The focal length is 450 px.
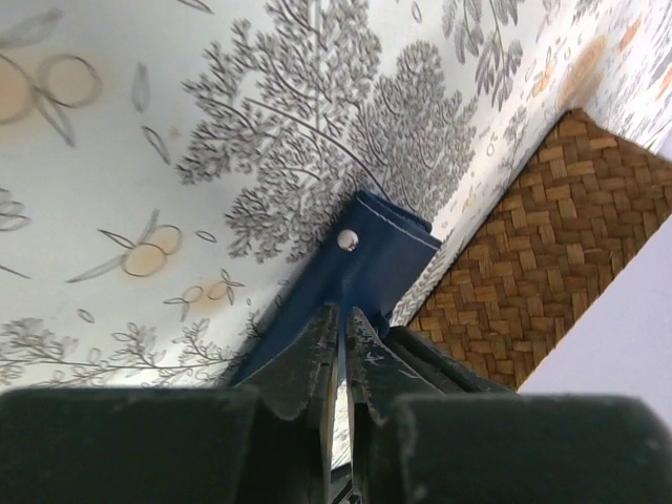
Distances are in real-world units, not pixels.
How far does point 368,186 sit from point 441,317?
0.525ft

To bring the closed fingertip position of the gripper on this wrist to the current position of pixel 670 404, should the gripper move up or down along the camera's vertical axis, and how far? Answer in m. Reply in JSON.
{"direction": "down", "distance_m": 0.255}

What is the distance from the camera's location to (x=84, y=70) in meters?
0.071

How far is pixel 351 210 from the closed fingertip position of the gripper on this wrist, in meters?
0.035

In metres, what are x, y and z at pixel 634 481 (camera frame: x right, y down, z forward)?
(0.020, 0.015, 0.029)

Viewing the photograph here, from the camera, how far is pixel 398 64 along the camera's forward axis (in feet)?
0.413

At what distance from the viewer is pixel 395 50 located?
121 millimetres

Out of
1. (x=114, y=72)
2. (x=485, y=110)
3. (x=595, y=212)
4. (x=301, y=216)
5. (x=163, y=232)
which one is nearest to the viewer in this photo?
(x=114, y=72)

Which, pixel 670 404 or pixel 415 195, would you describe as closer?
pixel 415 195

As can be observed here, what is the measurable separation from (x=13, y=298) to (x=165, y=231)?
31mm

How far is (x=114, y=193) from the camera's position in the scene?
88mm

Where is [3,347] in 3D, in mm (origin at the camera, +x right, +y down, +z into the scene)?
(-67, 19, 91)

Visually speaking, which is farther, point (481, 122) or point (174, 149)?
point (481, 122)

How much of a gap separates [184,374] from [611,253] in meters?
0.227

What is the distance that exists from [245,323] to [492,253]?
17.8cm

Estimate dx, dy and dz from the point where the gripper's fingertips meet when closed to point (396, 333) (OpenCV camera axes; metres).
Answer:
(0.025, 0.015, 0.047)

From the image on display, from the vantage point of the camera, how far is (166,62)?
0.261 feet

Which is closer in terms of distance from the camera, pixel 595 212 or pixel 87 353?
pixel 87 353

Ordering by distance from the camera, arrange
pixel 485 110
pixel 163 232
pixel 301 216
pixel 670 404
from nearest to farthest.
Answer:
pixel 163 232, pixel 301 216, pixel 485 110, pixel 670 404

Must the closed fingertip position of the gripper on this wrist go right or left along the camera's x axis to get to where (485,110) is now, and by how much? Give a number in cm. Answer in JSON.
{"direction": "right", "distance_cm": 6.1}

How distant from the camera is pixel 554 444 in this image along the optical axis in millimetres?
31

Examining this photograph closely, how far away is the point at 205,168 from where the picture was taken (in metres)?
0.100

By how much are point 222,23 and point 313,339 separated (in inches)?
2.70

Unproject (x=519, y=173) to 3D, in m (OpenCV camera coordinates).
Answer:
(0.113, -0.048, 0.276)

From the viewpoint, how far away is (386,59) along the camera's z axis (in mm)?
121

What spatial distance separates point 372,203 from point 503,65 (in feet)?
0.255

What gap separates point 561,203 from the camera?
25.8 centimetres
